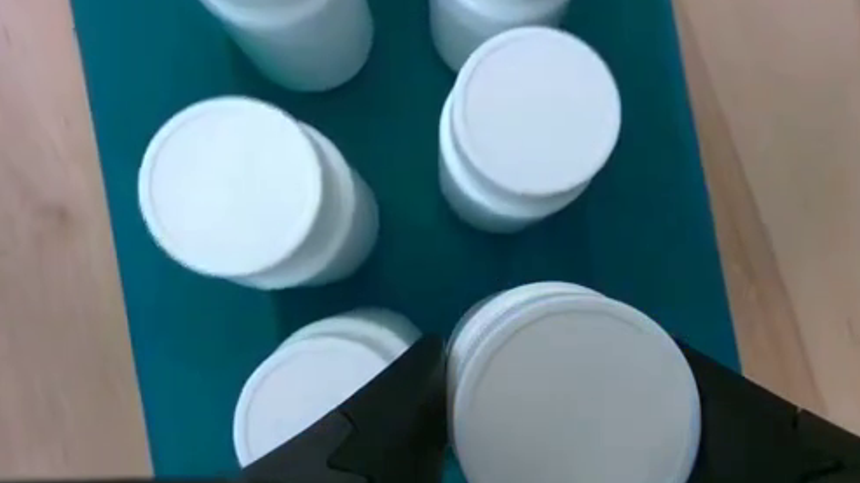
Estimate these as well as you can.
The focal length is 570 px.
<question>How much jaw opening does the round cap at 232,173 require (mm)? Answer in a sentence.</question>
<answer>The width across the round cap at 232,173 works out to 34 mm.</answer>
